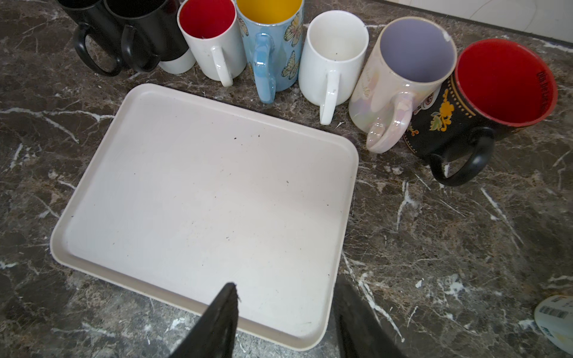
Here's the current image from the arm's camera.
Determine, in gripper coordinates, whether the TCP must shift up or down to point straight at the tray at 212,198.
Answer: down
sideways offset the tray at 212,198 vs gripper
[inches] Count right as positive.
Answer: -4.1
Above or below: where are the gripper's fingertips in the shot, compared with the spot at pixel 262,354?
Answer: above
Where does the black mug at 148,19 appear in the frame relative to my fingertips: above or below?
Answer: above
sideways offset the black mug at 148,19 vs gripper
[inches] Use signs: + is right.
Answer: -6.8
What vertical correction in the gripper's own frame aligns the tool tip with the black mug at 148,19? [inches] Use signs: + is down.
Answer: -5.6
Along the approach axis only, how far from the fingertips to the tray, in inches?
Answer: 7.4
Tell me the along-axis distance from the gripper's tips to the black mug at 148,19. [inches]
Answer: 9.9
